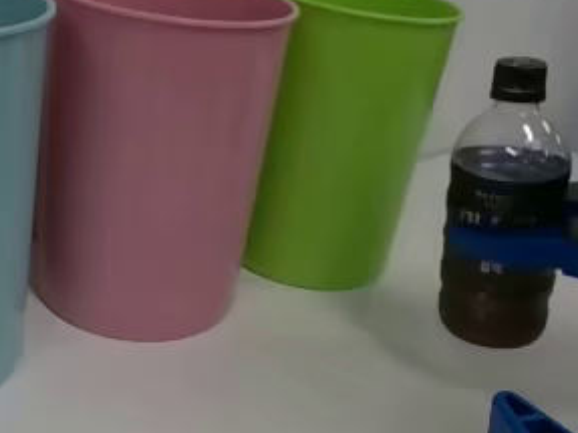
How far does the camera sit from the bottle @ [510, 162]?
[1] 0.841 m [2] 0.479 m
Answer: 2
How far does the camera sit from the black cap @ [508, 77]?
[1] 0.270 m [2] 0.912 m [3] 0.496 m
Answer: 3
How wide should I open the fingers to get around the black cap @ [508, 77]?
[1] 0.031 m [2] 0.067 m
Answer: 1
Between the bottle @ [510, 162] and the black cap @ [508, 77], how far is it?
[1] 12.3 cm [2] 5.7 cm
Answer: 2
